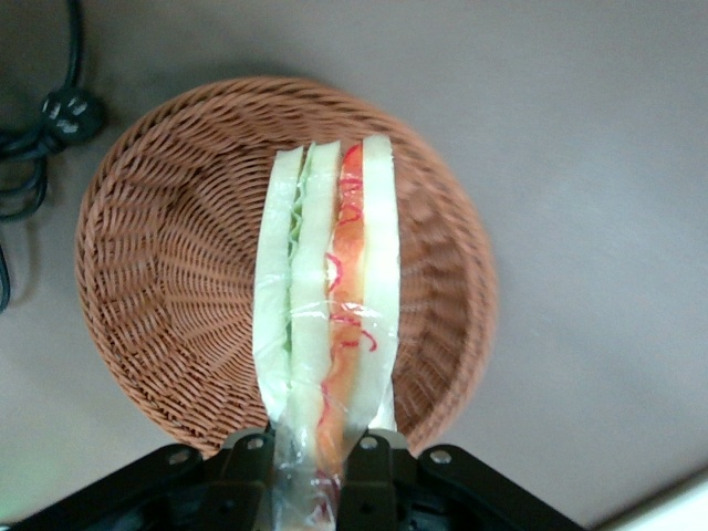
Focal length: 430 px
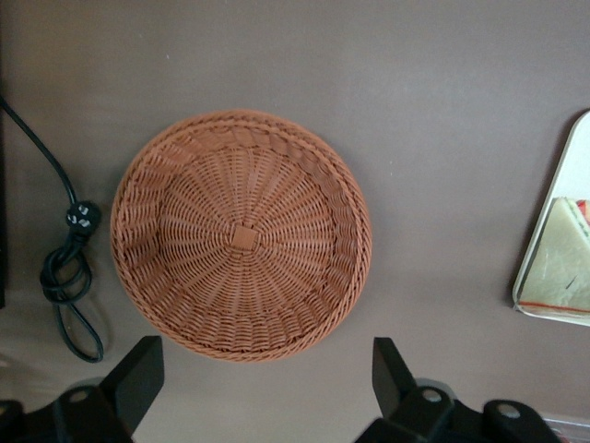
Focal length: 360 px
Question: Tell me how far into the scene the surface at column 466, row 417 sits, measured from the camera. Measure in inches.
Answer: 4.0

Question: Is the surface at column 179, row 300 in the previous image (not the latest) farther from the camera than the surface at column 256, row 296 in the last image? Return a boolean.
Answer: false

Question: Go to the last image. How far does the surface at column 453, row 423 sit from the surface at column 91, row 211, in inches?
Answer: 17.6

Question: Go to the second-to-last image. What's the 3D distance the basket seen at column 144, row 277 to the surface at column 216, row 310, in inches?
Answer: 2.4

